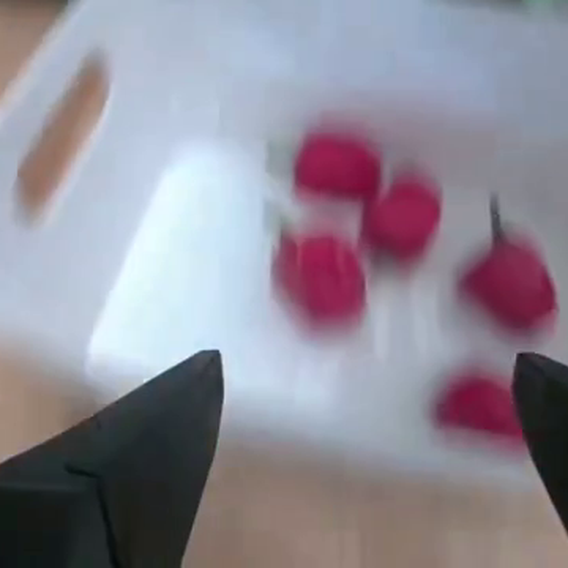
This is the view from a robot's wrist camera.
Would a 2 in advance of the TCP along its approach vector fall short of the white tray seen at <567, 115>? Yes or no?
yes
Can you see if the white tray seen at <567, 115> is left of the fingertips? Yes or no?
no
